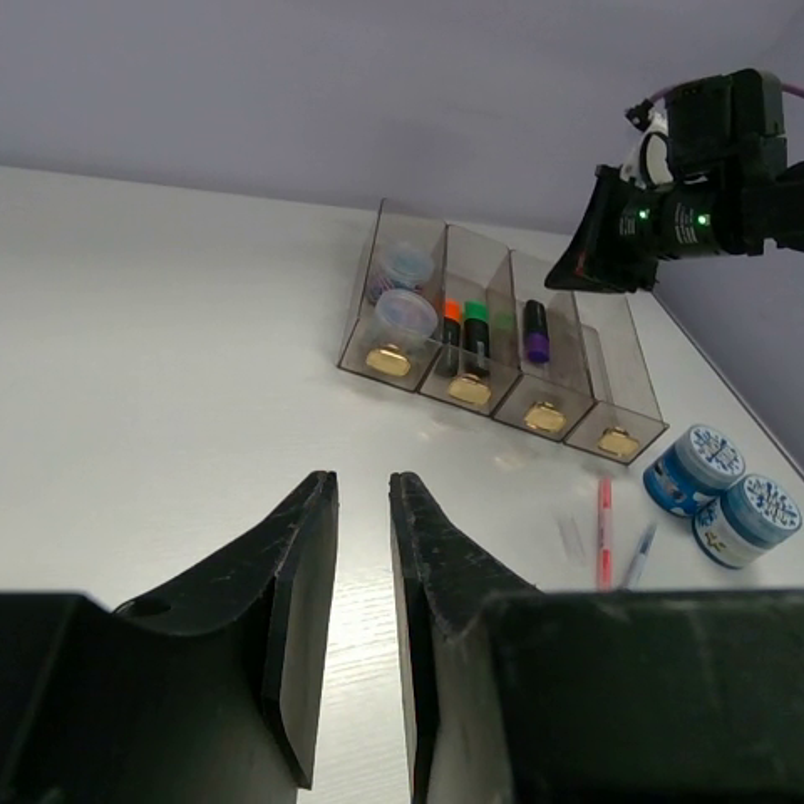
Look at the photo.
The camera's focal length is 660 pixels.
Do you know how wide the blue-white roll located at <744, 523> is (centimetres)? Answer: 6.0 centimetres
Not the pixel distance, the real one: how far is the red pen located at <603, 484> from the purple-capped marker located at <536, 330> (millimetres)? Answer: 194 millimetres
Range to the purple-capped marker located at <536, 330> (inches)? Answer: 28.6 inches
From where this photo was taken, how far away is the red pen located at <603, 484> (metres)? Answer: 0.622 metres
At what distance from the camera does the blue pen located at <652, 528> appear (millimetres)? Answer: 604 millimetres
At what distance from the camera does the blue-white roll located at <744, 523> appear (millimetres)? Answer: 577 millimetres
